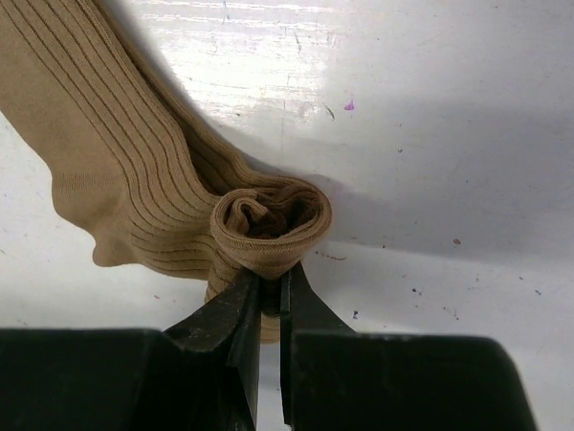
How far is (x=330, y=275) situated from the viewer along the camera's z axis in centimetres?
17.3

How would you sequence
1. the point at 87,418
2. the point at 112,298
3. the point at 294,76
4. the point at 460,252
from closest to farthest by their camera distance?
the point at 87,418, the point at 294,76, the point at 460,252, the point at 112,298

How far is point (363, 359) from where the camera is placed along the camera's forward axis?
32mm

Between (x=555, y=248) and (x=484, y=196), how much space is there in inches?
1.35

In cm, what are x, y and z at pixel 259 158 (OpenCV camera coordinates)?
(-1.1, -2.2, 14.7)

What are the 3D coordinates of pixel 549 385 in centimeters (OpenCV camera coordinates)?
(12.6, 8.1, 17.8)

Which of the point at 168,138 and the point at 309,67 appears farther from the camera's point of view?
the point at 168,138

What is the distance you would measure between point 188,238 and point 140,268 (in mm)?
63

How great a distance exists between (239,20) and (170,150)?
0.054m

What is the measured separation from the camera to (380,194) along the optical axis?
14.2 cm

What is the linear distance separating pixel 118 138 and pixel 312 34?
8.5cm

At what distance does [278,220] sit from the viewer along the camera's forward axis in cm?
14.2

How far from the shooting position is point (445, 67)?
11.1 centimetres

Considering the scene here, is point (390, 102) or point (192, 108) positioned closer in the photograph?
point (390, 102)

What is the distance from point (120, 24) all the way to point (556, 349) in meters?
0.219

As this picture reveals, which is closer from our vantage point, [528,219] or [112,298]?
[528,219]

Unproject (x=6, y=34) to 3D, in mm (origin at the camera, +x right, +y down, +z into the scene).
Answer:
(-103, -66, 137)

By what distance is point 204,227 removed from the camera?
0.513ft

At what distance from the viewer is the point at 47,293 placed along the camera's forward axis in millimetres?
251

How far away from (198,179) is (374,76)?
0.074 meters

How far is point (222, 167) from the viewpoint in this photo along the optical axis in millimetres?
148

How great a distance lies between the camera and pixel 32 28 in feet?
0.436

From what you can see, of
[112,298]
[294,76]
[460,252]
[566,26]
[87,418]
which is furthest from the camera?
[112,298]
